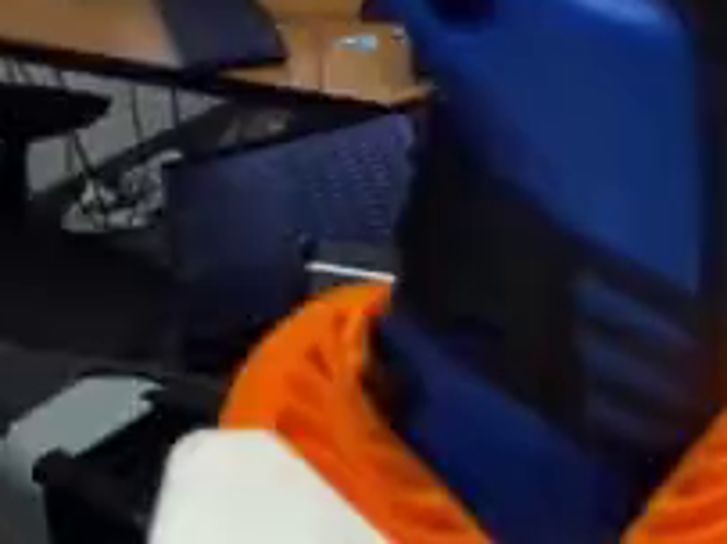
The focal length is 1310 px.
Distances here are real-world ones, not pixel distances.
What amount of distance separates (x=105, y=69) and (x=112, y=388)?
136.0 cm

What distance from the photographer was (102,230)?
10.440 ft

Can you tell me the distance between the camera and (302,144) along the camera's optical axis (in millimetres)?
1199

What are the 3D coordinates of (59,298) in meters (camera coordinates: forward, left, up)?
(1.855, 0.411, -0.036)

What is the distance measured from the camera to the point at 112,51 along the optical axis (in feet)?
5.762

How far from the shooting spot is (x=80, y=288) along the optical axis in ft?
6.186

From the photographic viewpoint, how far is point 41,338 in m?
1.766

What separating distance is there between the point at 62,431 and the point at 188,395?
4.2cm

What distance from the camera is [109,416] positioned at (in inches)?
17.36

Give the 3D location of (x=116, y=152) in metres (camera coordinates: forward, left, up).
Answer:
(3.442, 0.622, 0.308)

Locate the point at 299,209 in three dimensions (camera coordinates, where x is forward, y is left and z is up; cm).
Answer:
(116.9, 5.5, 5.6)

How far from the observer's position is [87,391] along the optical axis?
45.6 centimetres

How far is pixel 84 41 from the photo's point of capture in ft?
5.933

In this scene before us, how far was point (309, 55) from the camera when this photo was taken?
1.719m

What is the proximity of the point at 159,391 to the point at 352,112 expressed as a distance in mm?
1162
